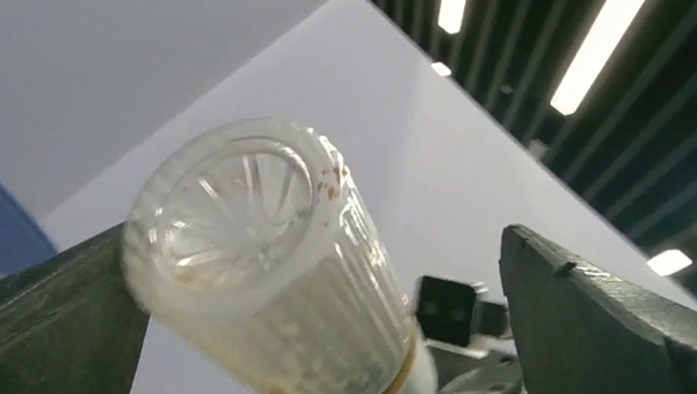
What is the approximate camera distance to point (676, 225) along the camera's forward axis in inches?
136.36

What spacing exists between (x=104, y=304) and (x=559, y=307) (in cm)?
8.8

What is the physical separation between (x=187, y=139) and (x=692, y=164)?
2.981m

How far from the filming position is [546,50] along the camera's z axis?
11.006ft

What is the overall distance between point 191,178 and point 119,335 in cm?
3.7

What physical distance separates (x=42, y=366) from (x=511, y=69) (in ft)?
12.367

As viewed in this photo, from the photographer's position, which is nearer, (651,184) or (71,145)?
(71,145)

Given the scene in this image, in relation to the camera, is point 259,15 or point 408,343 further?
point 259,15

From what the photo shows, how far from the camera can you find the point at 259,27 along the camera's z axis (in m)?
1.051

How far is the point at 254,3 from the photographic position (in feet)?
3.266

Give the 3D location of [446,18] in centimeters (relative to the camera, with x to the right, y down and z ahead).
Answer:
(60.0, -110.1, 352.6)

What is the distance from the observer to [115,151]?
3.327ft

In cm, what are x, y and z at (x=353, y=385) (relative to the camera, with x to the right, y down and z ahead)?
(0.1, 4.8, 15.1)

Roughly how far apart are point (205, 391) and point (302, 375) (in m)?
0.810

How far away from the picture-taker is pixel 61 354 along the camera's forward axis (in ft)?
0.327

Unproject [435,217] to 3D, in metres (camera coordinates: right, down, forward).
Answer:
(0.143, 0.032, 0.964)

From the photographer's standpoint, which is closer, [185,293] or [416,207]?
[185,293]

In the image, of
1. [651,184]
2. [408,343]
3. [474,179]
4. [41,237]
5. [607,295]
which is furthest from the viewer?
[651,184]

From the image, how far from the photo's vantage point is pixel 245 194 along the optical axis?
11.9cm

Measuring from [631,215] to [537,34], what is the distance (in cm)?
132.3

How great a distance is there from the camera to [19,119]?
819 millimetres

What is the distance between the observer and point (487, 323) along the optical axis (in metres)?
0.380

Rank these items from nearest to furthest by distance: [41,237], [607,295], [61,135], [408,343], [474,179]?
[607,295] → [408,343] → [41,237] → [61,135] → [474,179]
